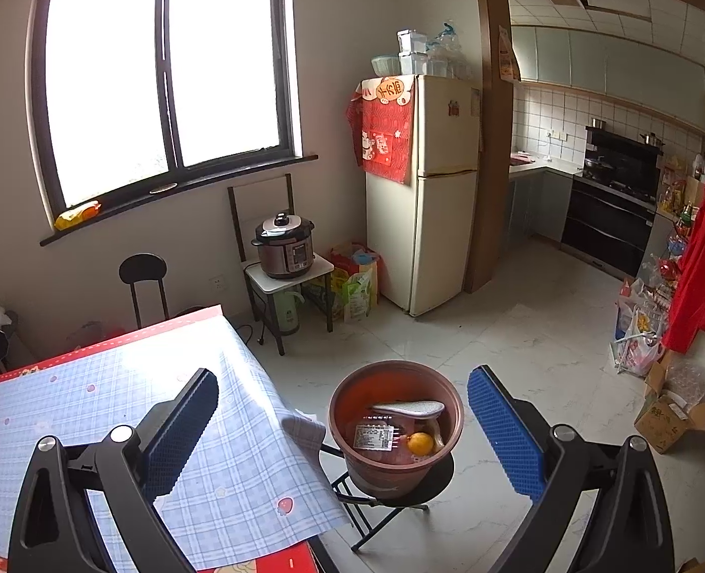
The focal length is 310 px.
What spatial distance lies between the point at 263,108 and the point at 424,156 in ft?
3.183

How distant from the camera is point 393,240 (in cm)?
178.3

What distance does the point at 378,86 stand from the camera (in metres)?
1.393

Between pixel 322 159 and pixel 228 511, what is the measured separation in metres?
1.762

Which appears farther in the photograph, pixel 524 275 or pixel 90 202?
pixel 524 275

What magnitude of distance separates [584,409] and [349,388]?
1.419 metres

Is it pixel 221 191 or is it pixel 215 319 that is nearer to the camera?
pixel 215 319

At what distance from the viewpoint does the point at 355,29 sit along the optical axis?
55.53 inches

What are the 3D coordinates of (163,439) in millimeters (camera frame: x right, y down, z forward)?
(-54, 45, 69)

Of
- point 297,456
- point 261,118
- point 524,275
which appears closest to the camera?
point 297,456

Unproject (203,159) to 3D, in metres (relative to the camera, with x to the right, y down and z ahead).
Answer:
(-0.812, -0.698, 1.457)

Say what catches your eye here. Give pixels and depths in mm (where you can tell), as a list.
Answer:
- black folding stool (408, 497): 630 mm
- labelled packet (376, 435): 566 mm
- cream fridge (437, 186): 1495 mm
- pressure cooker (287, 248): 1398 mm
- cardboard box (669, 418)
- brown plastic bucket (386, 475): 471 mm

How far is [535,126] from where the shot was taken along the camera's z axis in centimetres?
277.3

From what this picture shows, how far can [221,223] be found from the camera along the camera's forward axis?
5.034 feet

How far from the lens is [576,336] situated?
65.17 inches

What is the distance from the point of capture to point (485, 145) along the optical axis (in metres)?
1.574

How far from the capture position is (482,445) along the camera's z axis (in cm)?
114.1

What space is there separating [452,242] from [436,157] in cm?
55.4
